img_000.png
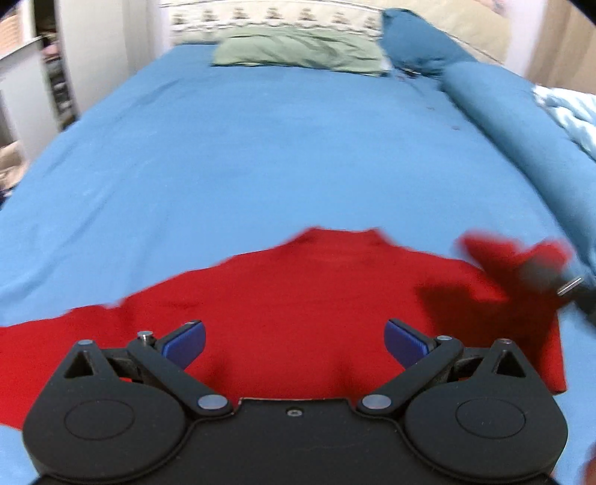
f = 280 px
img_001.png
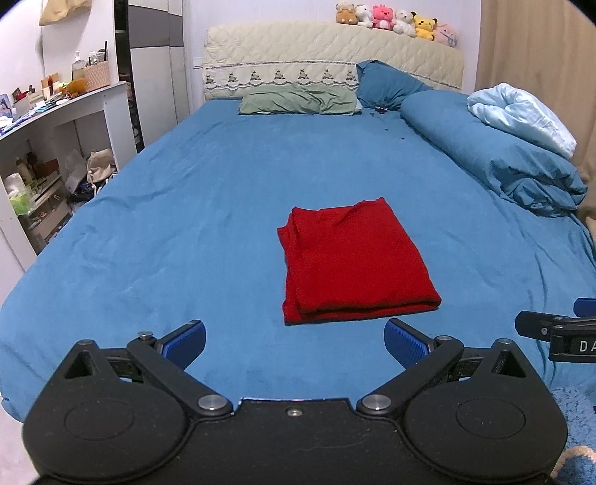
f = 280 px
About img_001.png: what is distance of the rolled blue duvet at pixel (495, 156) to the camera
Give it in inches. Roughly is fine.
about 24 inches
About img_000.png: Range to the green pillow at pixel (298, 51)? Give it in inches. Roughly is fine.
about 29 inches
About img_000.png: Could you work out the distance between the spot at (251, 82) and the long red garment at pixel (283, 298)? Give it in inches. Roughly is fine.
about 25 inches
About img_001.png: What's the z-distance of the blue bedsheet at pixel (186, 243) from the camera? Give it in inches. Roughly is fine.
about 19 inches
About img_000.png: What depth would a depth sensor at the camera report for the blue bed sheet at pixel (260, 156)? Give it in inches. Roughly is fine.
about 16 inches
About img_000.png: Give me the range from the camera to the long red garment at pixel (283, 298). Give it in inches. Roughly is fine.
about 10 inches
